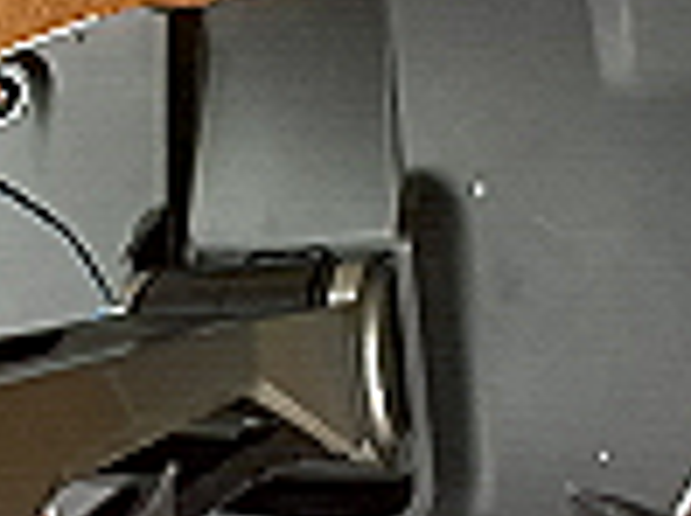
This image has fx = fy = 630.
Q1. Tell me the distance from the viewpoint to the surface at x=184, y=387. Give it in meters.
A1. Roughly 0.218 m

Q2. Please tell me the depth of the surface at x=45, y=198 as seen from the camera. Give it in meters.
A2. Roughly 0.542 m

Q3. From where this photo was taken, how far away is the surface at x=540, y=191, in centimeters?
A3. Roughly 39.8 cm

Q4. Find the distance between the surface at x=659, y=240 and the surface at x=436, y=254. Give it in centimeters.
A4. Roughly 12.5 cm

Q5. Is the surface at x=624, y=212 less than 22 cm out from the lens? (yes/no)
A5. No

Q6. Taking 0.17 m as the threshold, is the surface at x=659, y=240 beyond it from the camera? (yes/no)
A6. Yes

